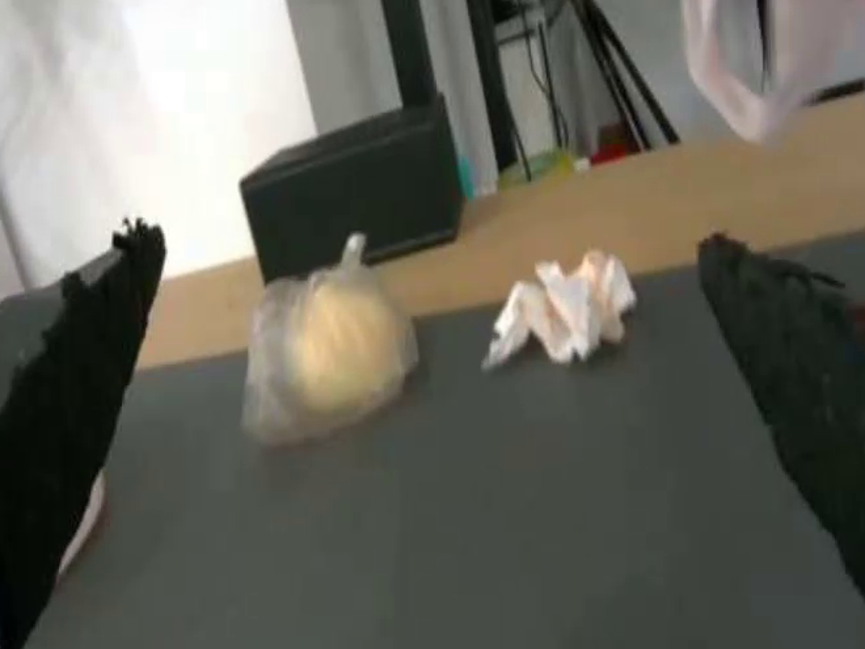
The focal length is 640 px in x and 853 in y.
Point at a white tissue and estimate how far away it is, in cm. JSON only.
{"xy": [577, 310], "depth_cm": 36.3}
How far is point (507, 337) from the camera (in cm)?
38.3
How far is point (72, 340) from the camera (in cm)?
9.4
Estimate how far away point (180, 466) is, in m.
0.43
